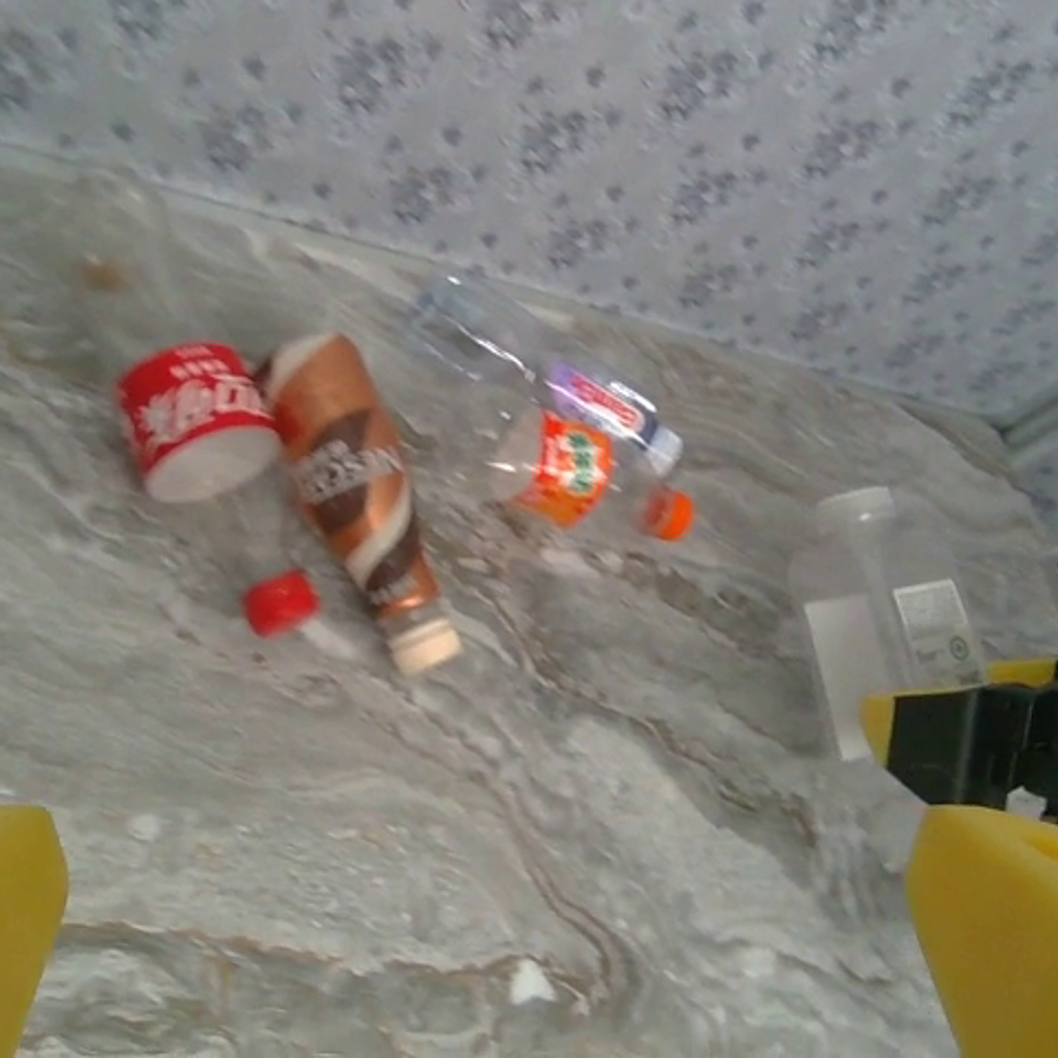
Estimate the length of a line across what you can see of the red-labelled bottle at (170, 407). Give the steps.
Actual size ≈ 5.7 cm
Endpoints: (127, 428), (247, 372)
Size in the image = √((247 - 127)² + (428 - 372)²) = 132 px
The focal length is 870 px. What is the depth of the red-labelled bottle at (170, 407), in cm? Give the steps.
Depth = focal length · actual size / size in the image = 870 · 5.7 / 132 = 37.6 cm
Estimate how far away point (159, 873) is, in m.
0.334
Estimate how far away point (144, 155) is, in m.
0.493
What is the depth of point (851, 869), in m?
0.489
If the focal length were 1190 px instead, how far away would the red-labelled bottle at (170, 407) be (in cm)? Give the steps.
Depth = focal length · actual size / size in the image = 1190 · 5.7 / 132 = 51.4 cm
